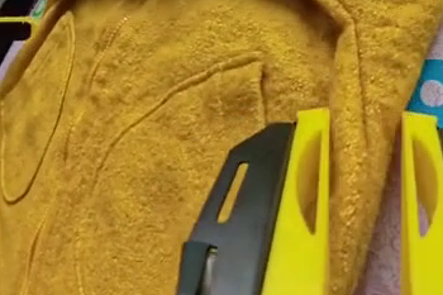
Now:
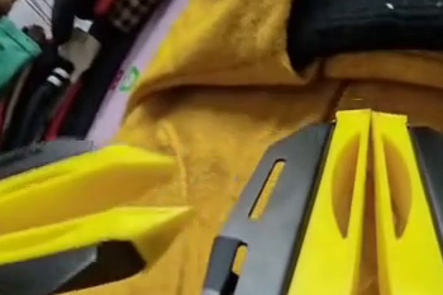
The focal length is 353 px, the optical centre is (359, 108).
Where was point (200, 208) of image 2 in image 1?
[77, 55]
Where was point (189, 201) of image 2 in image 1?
[71, 55]
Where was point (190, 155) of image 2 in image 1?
[77, 28]
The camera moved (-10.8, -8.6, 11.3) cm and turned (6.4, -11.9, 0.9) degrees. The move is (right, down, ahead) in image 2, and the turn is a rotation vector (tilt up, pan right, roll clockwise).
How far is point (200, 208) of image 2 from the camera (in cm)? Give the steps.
Match in image 1: (77, 55)
Lens distortion: too large to triangulate
Estimated depth ≈ 23.6 cm
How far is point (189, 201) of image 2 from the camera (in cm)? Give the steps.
Match in image 1: (71, 55)
Lens distortion: too large to triangulate
Estimated depth ≈ 24.6 cm
